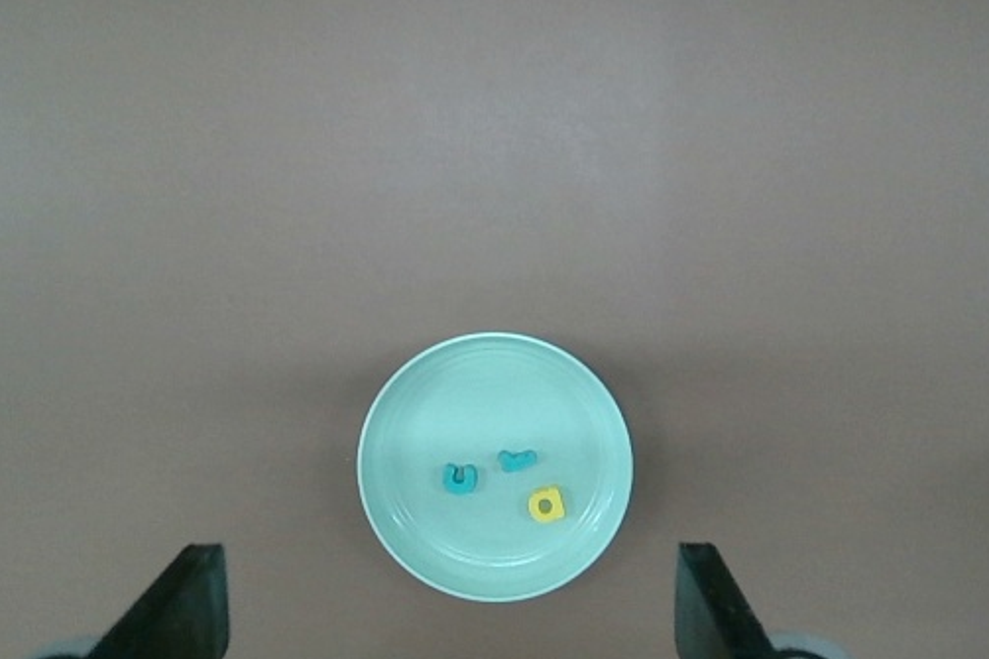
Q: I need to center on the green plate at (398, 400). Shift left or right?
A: left
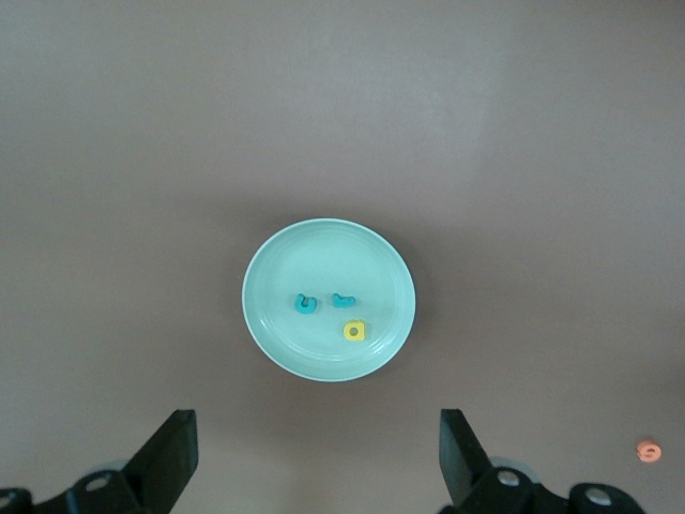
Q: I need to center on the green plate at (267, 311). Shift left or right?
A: left
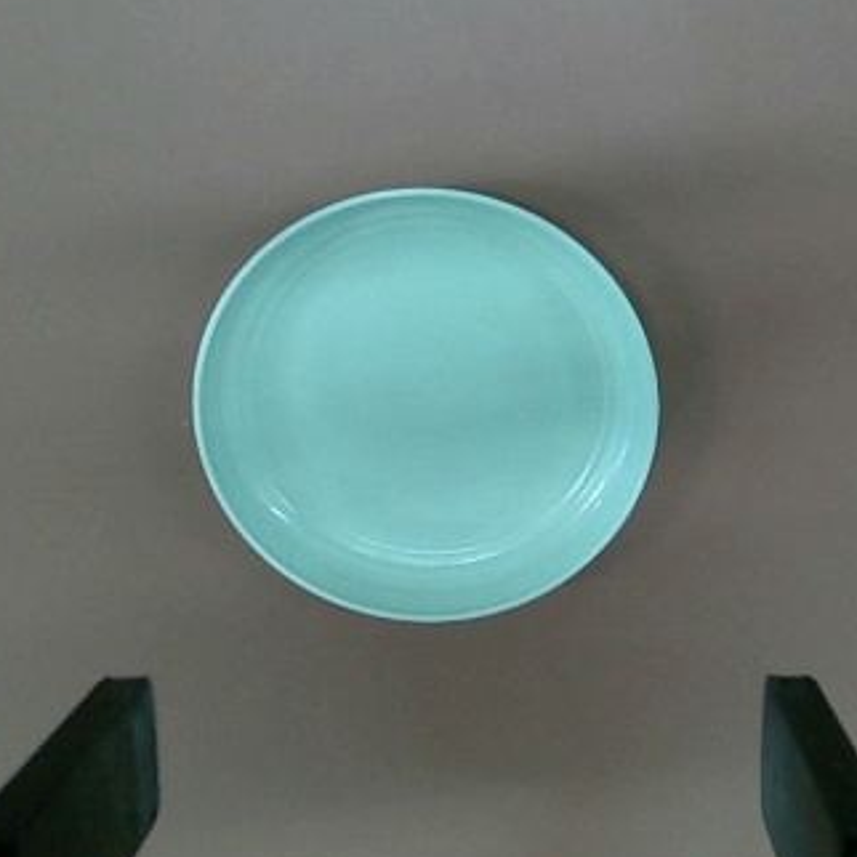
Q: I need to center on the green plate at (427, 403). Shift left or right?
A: left
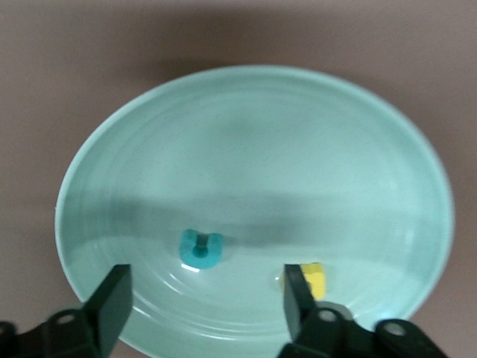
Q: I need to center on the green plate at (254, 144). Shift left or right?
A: right
